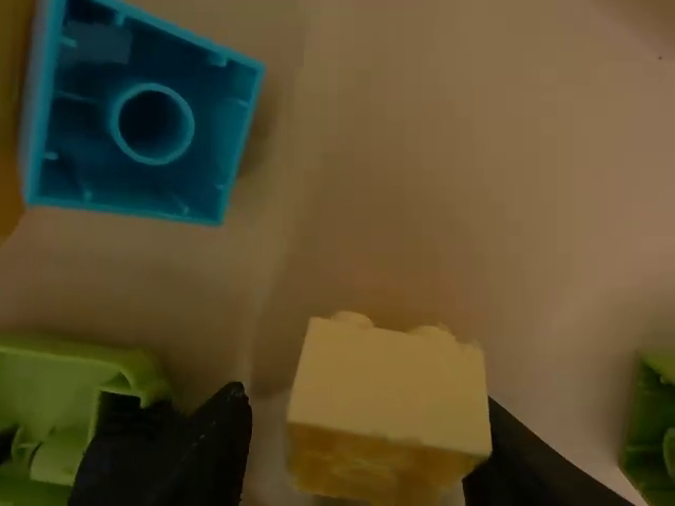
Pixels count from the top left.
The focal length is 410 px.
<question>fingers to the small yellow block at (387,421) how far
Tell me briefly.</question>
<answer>I'd put it at 32 mm.</answer>
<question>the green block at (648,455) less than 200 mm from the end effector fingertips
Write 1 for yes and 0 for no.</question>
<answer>1</answer>
